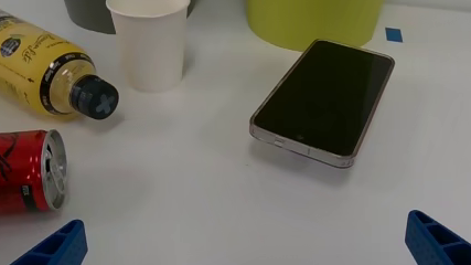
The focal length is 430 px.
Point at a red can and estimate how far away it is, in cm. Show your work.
Position in the image: (15, 170)
Opposite edges: (25, 131), (25, 210)
Size in the image = 210 - 131 = 79 px
Actual size ≈ 5.0 cm
Distance = focal length × actual size / size in the image = 430 × 5.0 / 79 = 27.2 cm
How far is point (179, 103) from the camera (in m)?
0.395
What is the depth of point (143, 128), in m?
0.363
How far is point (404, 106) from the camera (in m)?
0.405
